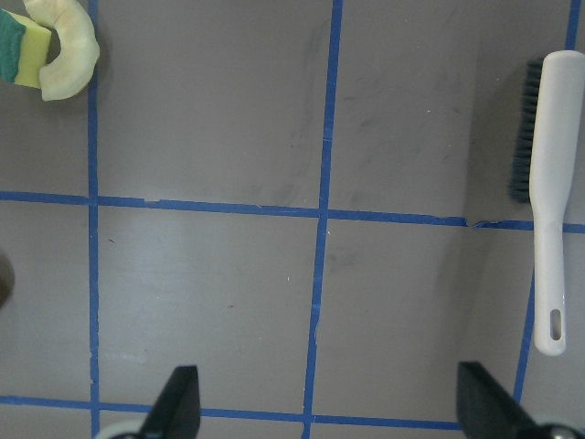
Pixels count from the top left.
Input: Could you estimate how far the yellow-and-green sponge at [20, 48] is from the camera? No need to be exact. Spell it out.
Output: fifteen inches
Input: Tell me: the white brush at [554, 183] or the surface at [437, 339], which is nearer the camera?
Output: the white brush at [554, 183]
Input: Please report the distance between the lens and the surface at [504, 355]. No need to be exact. Spell it out.
Output: nineteen inches
Input: Looking at this photo, what's the depth of the surface at [178, 117]? No need to be exact. Spell it out.
Output: seventeen inches
